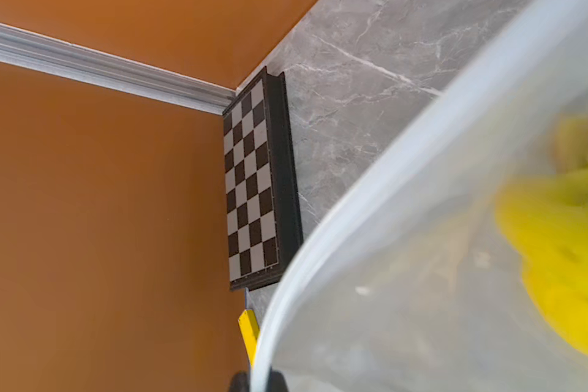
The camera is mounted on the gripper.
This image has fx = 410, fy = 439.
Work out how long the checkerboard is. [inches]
approximately 12.6 inches
